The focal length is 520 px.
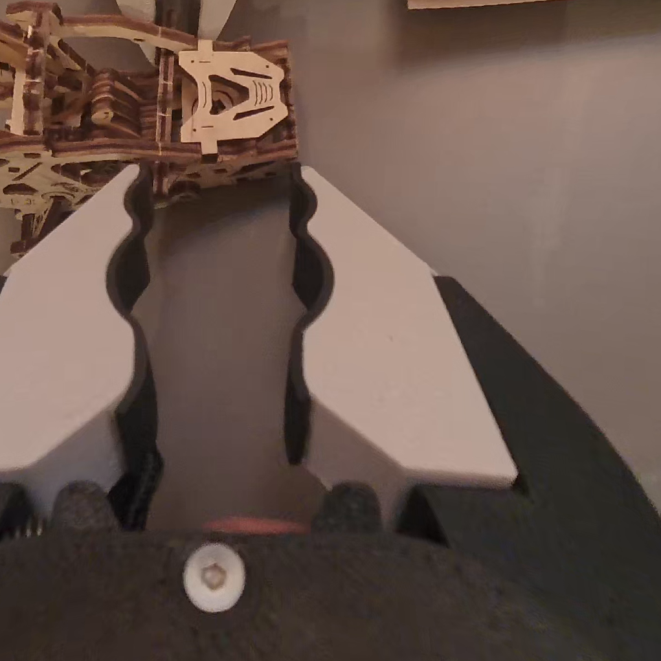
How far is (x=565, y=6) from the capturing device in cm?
14.8

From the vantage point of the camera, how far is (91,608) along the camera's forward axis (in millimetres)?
50

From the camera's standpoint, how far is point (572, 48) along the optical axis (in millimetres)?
147

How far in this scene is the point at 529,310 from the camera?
145 mm

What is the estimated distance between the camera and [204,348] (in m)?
0.153

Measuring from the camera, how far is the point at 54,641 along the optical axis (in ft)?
0.158

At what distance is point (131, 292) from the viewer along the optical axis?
0.099 m

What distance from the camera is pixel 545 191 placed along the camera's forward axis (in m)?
0.146

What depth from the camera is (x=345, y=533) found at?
0.064m
